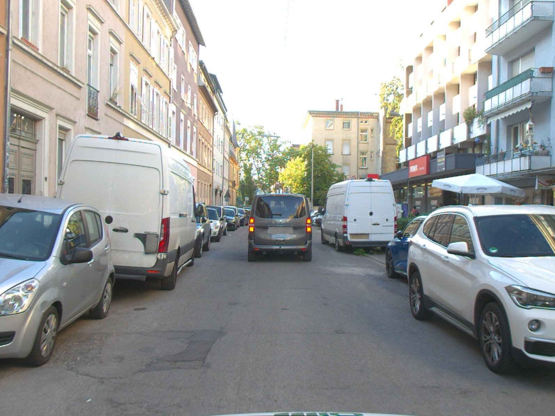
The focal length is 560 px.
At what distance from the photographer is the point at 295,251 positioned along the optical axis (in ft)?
50.3

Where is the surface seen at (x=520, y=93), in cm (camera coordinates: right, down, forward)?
(965, -433, 2199)

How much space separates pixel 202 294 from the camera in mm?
10264

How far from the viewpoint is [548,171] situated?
20.1m

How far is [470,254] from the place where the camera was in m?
6.32

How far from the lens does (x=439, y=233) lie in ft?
25.1

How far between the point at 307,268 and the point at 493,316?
8596 millimetres

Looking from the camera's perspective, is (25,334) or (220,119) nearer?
(25,334)

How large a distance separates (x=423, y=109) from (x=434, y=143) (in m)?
7.76

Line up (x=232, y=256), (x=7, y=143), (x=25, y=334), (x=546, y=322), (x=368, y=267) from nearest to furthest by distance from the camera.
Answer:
1. (x=546, y=322)
2. (x=25, y=334)
3. (x=7, y=143)
4. (x=368, y=267)
5. (x=232, y=256)

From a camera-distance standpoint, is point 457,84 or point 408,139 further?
point 408,139

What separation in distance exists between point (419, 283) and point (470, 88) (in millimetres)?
40550

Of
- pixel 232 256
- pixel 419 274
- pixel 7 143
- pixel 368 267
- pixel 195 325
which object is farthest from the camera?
pixel 232 256

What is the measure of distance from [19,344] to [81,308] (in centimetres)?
282

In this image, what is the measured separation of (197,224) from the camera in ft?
49.0

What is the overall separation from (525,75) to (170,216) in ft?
57.3

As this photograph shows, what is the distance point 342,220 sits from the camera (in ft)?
65.5

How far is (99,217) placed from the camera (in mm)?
7924

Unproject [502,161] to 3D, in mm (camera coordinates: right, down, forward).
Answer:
(9573, -1897, 23640)

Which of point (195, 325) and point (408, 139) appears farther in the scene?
point (408, 139)

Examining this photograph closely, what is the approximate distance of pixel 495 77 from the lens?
87.5 feet

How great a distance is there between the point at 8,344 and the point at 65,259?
1.28m

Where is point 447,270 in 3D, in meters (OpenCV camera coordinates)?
(2.09, 0.73, 6.82)
